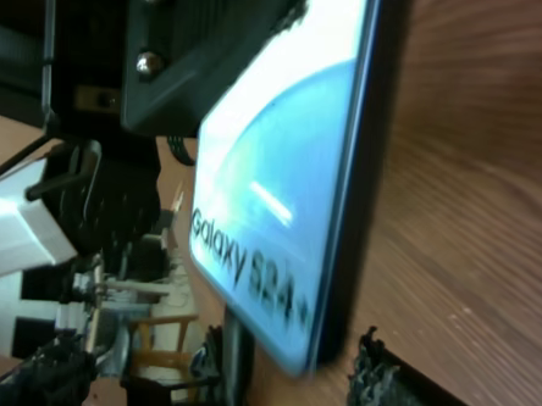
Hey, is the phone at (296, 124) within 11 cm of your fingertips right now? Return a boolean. true
